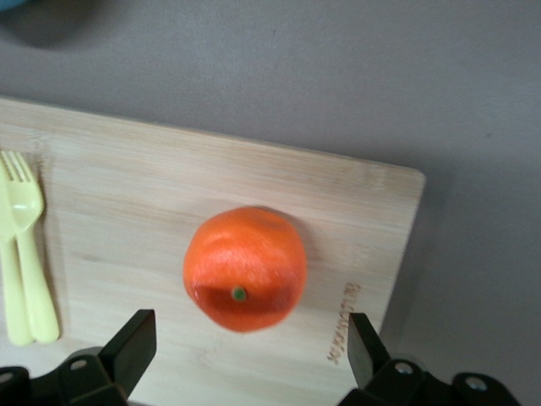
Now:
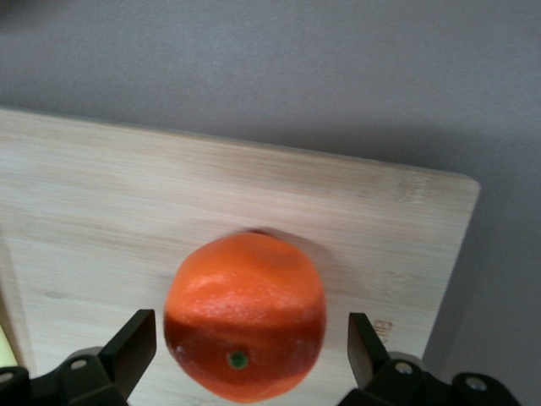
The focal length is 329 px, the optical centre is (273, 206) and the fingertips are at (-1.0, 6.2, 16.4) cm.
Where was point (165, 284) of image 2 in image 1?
[181, 251]
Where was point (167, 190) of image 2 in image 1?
[187, 175]
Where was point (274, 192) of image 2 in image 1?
[269, 178]
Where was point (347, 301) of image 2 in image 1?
[324, 267]
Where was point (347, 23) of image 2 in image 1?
[328, 52]
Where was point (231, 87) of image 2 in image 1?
[239, 97]
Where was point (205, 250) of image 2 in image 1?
[217, 217]
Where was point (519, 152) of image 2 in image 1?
[457, 154]
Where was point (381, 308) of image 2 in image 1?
[351, 273]
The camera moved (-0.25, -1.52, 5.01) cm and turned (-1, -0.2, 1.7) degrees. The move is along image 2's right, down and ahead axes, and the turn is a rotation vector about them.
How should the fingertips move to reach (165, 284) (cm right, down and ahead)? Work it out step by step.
Same point in image 1: (181, 251)
Lens distortion: small
Without the rotation = (181, 251) rotated by (1, 0.2, -1.7) degrees = (184, 248)
Disparity in y = 248 - 284 = -36 px
Pixels from centre = 248 - 206 = 42 px
Depth = (focal length * move down - pixels from centre * move ahead) / disparity = (329 * (-1.52) - 42 * 5.01) / (-36) = (-500.08 - 210.42) / (-36) = -710.5 / (-36) = 19.7 cm
Right of the camera = (x - centre x) * depth / focal length = (165 - 273) * 19.7 / 329 = -6.5 cm
Down from the camera = (y - centre y) * depth / focal length = (284 - 206) * 19.7 / 329 = 4.7 cm
From the fingertips = (right, down, depth) - fingertips = (-6.5, 4.7, 19.7) - (-1.0, 6.2, 16.4) = (-5.5, -1.5, 3.3) cm
Would closing now pinch that exact spot? no
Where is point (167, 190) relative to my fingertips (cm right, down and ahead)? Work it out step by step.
Same point in image 1: (187, 175)
Lens distortion: small
Without the rotation = (187, 175) rotated by (1, 0.2, -1.7) degrees = (187, 172)
Disparity in x = 187 - 167 = 20 px
Pixels from centre = 187 - 273 = -86 px
Depth = (focal length * move right - pixels from centre * move ahead) / disparity = (329 * (-0.25) - (-86) * 5.01) / 20 = (-82.25 - (-430.86)) / 20 = 348.61 / 20 = 17.4 cm
Right of the camera = (x - centre x) * depth / focal length = (167 - 273) * 17.4 / 329 = -5.6 cm
Down from the camera = (y - centre y) * depth / focal length = (190 - 206) * 17.4 / 329 = -0.8 cm
From the fingertips = (right, down, depth) - fingertips = (-5.6, -0.8, 17.4) - (-1.0, 6.2, 16.4) = (-4.6, -7.0, 1.0) cm
Would closing now pinch that exact spot? no
